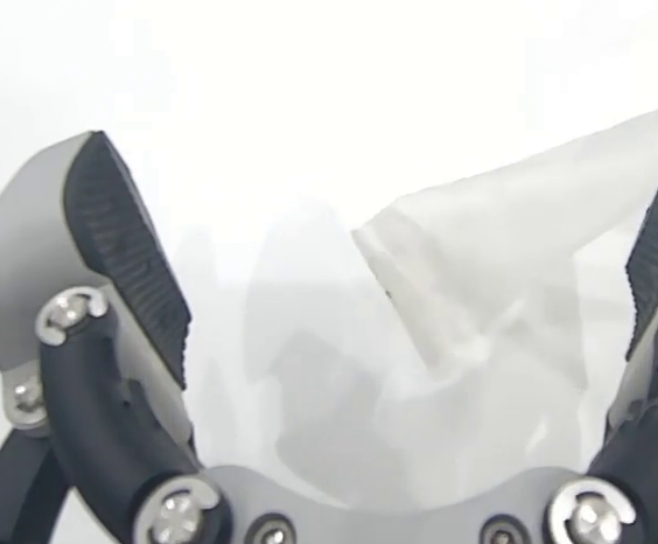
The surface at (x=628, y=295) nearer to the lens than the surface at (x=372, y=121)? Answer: Yes.
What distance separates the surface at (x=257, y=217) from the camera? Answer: From the lens, the surface at (x=257, y=217) is about 19.2 cm away.
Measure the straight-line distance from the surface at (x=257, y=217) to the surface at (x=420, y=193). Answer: Between the surface at (x=257, y=217) and the surface at (x=420, y=193), the distance is 5.6 cm.
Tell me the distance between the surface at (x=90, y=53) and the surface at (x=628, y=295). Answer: As the crow flies, the surface at (x=90, y=53) to the surface at (x=628, y=295) is 21.8 cm.
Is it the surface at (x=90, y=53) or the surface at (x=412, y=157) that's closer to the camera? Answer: From the camera's viewpoint, the closer of the surface at (x=90, y=53) and the surface at (x=412, y=157) is the surface at (x=412, y=157).
